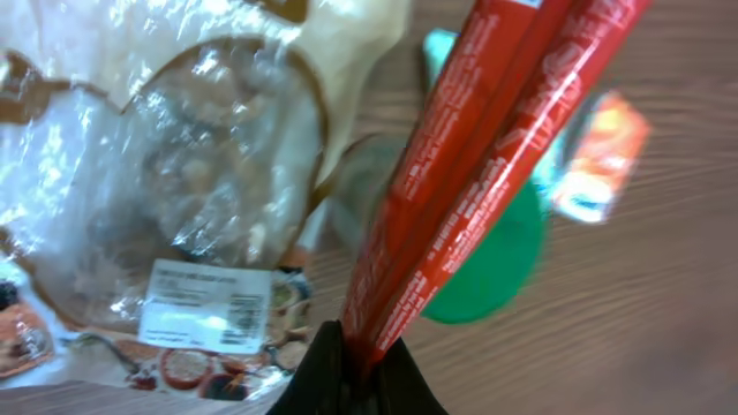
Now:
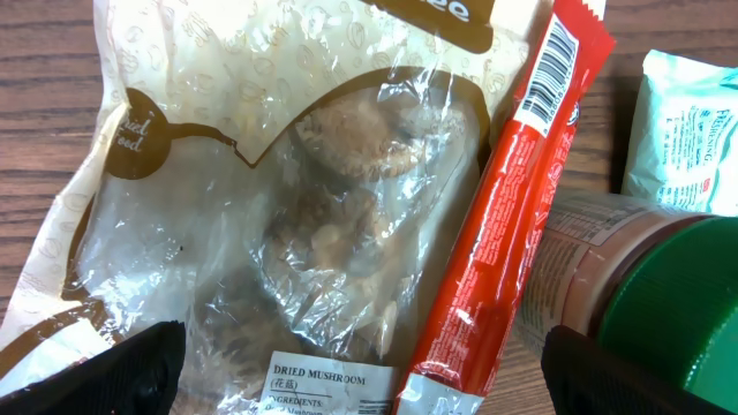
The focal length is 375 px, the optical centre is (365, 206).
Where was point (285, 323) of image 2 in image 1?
[164, 237]
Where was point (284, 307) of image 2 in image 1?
[163, 224]
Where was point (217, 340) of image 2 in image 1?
[107, 252]
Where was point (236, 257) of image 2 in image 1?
[118, 186]
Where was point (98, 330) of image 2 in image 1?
[0, 251]
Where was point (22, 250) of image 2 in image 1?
out of view
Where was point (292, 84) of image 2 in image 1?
[149, 48]
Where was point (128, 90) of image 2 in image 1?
[4, 49]
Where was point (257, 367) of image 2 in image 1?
[142, 270]
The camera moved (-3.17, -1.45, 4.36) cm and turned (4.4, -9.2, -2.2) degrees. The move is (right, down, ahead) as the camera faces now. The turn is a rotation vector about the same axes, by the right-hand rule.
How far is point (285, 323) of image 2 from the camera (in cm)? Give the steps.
Same point in image 1: (164, 237)
Lens distortion: small
With the camera's turn undone = (164, 237) rotated by (-4.4, 9.2, 2.2) degrees = (233, 257)
Shift in y = 257 - 323 = -66 px
Pixels from centre = 257 - 206 = 51 px
Depth = (focal length × move down - pixels from centre × move ahead) / shift = (375 × (-1.45) - 51 × 4.36) / (-66) = (-543.75 - 222.36) / (-66) = -766.11 / (-66) = 11.6 cm
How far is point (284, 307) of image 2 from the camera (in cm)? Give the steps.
Same point in image 1: (163, 224)
Lens distortion: small
With the camera's turn undone = (163, 224) rotated by (-4.4, 9.2, 2.2) degrees = (233, 245)
Shift in y = 245 - 307 = -62 px
Pixels from centre = 245 - 206 = 39 px
Depth = (focal length × move down - pixels from centre × move ahead) / shift = (375 × (-1.45) - 39 × 4.36) / (-62) = (-543.75 - 170.04) / (-62) = -713.79 / (-62) = 11.5 cm
